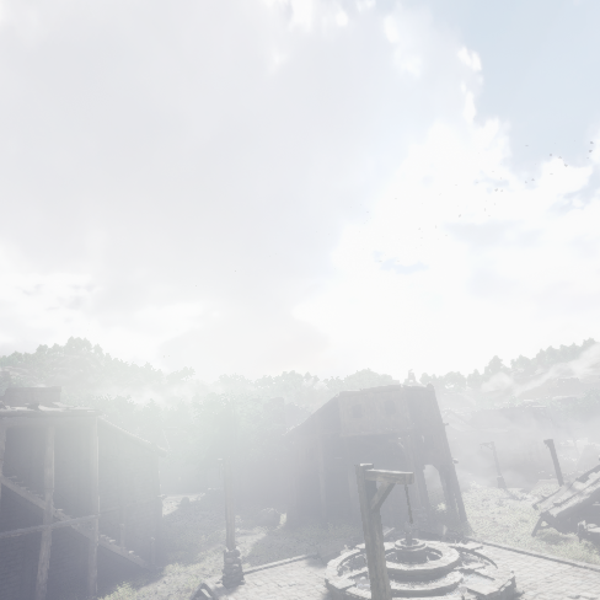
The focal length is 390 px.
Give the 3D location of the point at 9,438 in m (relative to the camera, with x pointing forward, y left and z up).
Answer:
(19.82, 15.45, -7.49)

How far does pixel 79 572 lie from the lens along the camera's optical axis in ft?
66.1

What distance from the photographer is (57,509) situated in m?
18.6

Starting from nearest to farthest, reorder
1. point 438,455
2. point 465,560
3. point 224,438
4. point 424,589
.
point 424,589
point 465,560
point 438,455
point 224,438

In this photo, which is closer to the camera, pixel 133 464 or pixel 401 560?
pixel 401 560

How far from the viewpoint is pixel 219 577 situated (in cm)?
1543

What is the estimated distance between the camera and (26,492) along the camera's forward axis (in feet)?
58.8

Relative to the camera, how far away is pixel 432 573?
11912mm

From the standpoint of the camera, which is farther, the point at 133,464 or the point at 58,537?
the point at 133,464

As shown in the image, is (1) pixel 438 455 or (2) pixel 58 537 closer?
(2) pixel 58 537

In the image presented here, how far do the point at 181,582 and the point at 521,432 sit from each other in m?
67.0

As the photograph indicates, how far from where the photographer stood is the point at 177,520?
31.3 metres

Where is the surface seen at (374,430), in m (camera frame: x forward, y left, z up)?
(27.50, -5.22, -9.51)

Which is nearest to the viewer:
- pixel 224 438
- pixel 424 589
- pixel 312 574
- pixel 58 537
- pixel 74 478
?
pixel 424 589

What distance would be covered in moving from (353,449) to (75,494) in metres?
18.8

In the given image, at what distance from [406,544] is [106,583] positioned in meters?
17.4

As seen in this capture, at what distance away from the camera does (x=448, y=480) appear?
1157 inches

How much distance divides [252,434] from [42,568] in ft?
71.2

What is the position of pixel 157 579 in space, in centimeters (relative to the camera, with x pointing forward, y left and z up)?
(2033, 783, -1554)

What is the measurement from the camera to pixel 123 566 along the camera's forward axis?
21819 millimetres

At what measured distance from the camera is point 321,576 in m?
15.0

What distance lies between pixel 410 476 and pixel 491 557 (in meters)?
9.99

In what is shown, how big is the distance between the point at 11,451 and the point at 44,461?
7.72 ft
